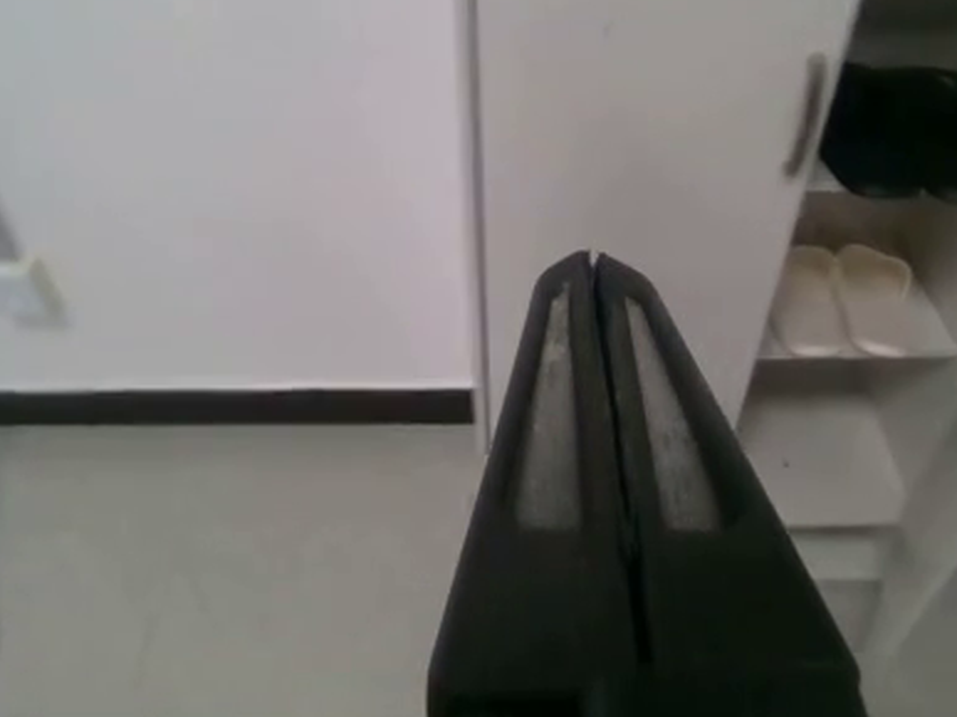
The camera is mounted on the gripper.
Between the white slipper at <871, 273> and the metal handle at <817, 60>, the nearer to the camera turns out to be the metal handle.
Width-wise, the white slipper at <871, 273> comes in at 3.3 inches.
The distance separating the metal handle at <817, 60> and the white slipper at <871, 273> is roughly 18.3 inches.
